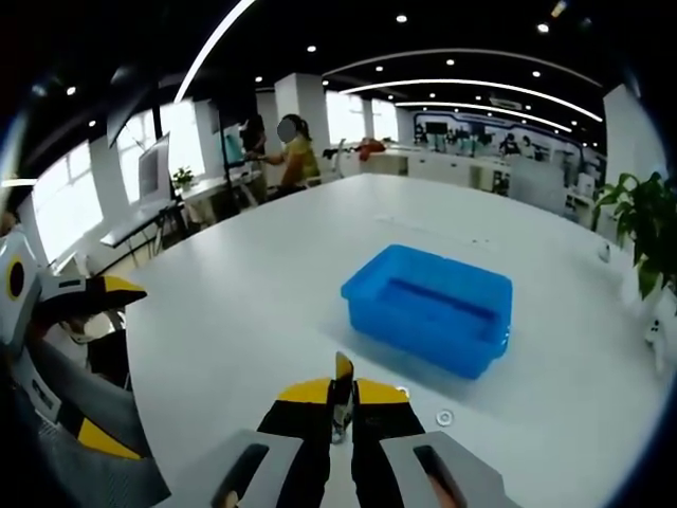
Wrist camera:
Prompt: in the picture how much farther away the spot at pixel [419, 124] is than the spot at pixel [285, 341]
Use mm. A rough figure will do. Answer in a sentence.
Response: The spot at pixel [419, 124] is farther by 4379 mm.

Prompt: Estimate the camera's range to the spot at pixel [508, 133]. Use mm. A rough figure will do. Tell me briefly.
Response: Close to 3204 mm.

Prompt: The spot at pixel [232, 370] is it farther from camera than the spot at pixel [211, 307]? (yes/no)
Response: No.

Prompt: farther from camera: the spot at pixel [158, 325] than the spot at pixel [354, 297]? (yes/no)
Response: Yes.

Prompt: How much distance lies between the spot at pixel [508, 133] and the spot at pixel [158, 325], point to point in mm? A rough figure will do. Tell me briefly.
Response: Looks like 5793 mm.

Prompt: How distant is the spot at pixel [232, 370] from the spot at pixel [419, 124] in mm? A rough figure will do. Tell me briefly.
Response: About 6216 mm apart.

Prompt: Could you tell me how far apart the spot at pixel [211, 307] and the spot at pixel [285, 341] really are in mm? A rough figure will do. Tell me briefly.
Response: Best guess: 145 mm.

